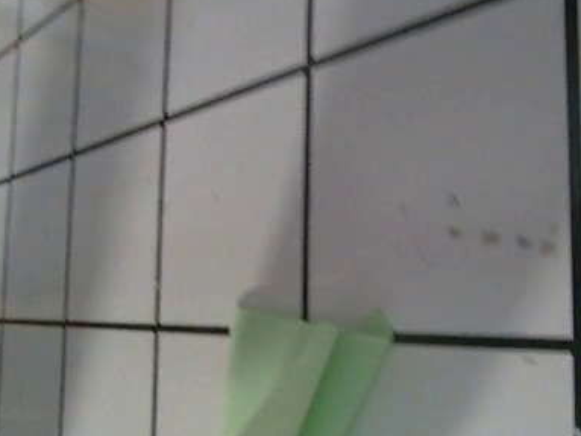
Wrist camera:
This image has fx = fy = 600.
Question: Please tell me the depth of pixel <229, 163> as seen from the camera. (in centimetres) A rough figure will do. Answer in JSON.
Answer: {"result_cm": 26}

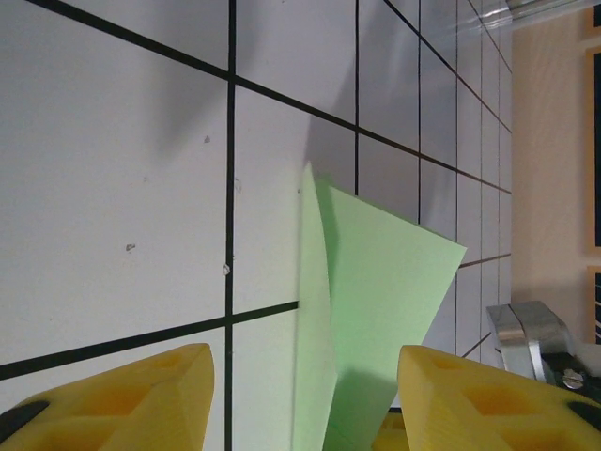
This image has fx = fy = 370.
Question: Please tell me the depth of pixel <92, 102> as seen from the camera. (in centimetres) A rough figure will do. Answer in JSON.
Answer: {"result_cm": 11}

